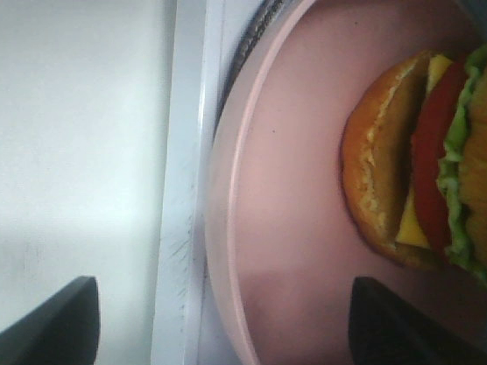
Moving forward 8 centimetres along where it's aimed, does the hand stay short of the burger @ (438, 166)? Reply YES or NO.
NO.
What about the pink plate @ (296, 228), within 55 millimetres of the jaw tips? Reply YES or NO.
NO.
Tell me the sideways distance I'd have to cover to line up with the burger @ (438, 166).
About 8.3 centimetres right.
